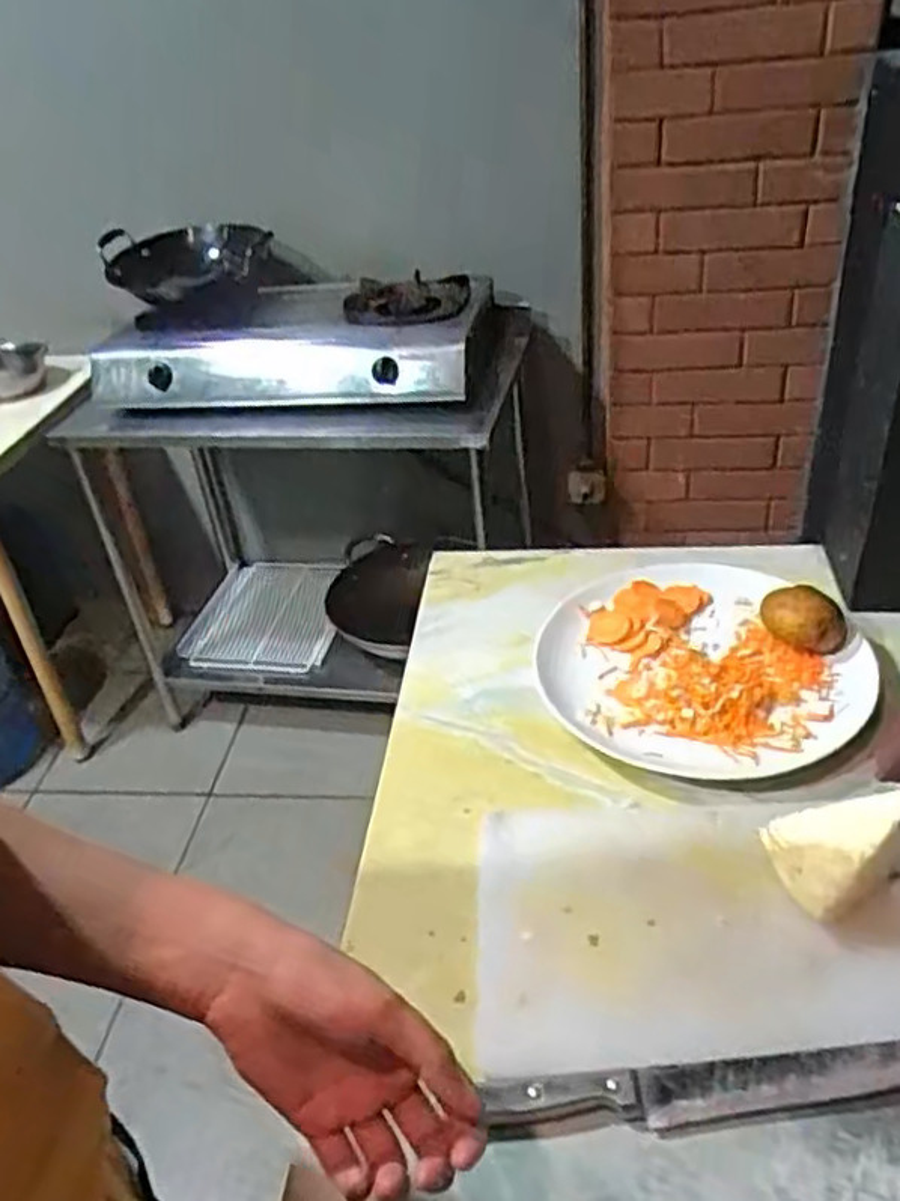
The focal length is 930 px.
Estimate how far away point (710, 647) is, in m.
0.751
